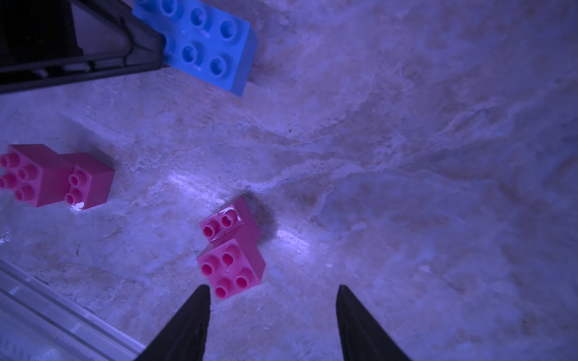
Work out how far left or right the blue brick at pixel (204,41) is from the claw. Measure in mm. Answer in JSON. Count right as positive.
{"right_mm": -37}
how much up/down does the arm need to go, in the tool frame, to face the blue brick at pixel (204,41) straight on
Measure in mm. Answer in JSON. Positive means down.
{"down_mm": -101}
